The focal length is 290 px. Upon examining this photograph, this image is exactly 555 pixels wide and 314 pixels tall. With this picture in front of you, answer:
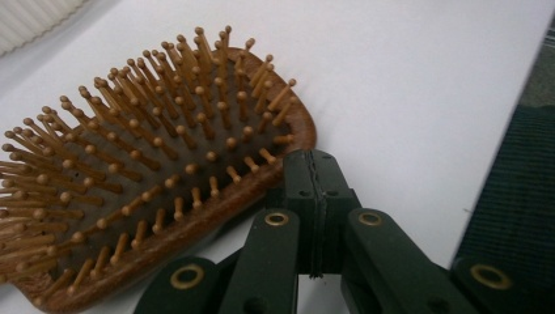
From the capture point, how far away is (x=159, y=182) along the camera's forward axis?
100 millimetres

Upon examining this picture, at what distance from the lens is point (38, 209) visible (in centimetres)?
9.4

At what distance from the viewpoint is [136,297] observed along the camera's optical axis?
9.7cm

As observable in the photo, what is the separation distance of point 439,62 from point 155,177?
0.475 feet

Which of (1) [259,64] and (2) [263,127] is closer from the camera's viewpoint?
(2) [263,127]

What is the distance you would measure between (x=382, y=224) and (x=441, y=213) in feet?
0.18

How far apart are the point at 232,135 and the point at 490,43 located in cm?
14.1

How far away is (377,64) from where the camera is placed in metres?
0.15

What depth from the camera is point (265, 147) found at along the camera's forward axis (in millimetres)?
106

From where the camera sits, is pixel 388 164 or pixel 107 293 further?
pixel 388 164

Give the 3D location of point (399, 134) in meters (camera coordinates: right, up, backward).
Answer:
(0.055, 0.010, -0.128)

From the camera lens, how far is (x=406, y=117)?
13.2 centimetres

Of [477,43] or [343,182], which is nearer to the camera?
[343,182]

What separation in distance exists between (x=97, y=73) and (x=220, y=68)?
11.1 centimetres

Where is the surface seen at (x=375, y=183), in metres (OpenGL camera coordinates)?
(0.041, -0.011, -0.119)

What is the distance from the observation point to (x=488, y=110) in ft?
0.42

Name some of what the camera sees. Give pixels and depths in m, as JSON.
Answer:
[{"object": "hairbrush", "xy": [151, 151], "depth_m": 0.106}]

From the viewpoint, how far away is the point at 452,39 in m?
0.15
